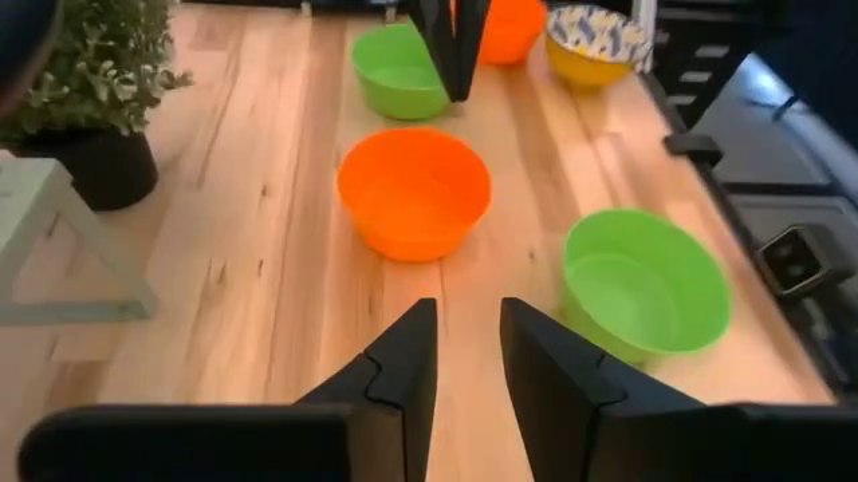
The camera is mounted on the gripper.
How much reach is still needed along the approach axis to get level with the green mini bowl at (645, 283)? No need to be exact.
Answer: approximately 225 millimetres
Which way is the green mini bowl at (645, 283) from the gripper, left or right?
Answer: right
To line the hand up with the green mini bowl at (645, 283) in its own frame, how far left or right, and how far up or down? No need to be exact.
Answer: right: 163 millimetres, then down: 94 millimetres
